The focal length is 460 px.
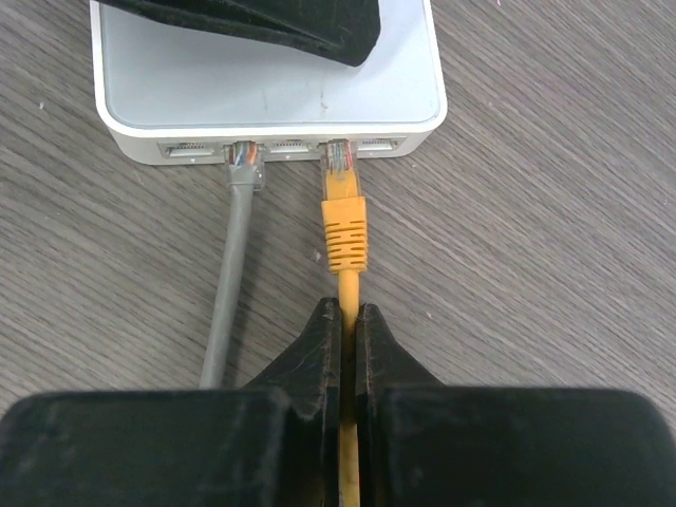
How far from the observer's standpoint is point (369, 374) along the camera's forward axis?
8.5cm

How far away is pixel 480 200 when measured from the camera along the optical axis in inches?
6.80

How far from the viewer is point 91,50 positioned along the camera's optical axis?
14.9cm

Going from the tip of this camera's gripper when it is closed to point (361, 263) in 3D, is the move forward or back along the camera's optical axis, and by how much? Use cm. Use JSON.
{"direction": "back", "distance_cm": 2.1}

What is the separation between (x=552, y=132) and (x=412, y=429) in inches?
7.26

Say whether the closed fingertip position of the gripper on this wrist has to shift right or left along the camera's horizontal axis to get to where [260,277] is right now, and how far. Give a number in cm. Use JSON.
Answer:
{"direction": "left", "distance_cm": 2.9}

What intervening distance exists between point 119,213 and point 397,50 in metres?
0.100

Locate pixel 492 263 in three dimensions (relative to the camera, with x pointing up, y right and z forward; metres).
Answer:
(-0.004, 0.059, 0.170)

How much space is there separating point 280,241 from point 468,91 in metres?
0.096

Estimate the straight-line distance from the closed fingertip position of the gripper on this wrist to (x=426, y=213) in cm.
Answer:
4.8

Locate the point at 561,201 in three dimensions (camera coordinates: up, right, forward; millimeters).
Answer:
(21, 91, 181)

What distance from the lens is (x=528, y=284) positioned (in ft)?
0.565

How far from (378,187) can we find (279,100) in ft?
0.160

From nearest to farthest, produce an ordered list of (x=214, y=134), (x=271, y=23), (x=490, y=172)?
(x=271, y=23) → (x=214, y=134) → (x=490, y=172)

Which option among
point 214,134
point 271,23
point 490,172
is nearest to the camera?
point 271,23

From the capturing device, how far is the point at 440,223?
0.168 metres

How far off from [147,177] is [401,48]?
90 mm

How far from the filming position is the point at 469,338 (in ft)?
0.537

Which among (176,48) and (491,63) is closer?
(176,48)

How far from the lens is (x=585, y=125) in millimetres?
189

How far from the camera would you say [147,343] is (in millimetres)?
140

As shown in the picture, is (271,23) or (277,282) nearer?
(271,23)

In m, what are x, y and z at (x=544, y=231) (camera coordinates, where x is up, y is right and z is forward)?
(0.009, 0.082, 0.177)

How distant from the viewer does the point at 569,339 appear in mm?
173

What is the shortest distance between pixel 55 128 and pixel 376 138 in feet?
0.324

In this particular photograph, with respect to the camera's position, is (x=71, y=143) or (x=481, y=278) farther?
(x=481, y=278)

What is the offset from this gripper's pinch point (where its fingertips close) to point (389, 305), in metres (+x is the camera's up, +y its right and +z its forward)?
(0.002, 0.014, 0.010)
